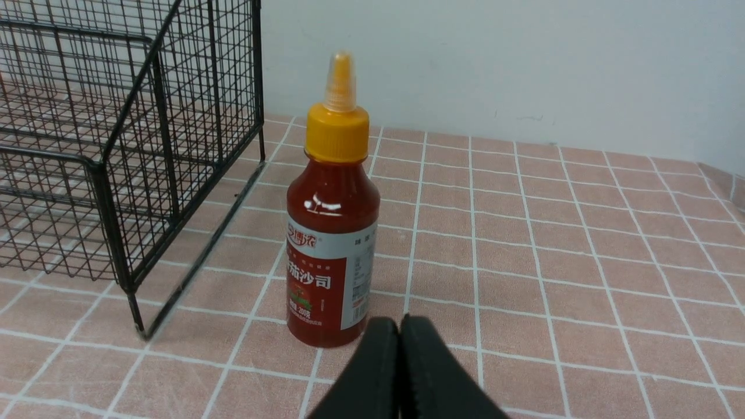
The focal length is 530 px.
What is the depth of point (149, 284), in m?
0.364
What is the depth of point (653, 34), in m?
0.527
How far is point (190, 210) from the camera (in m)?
0.368
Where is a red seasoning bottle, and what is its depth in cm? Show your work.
Location: (332, 233)
Edges: (286, 200), (380, 201)
Size in the image = sqrt((380 - 286)^2 + (201 - 200)^2) = 94 px
True size ≈ 5.0 cm
Depth = focal length * true size / size in the image = 530 * 5.0 / 94 = 28.2 cm
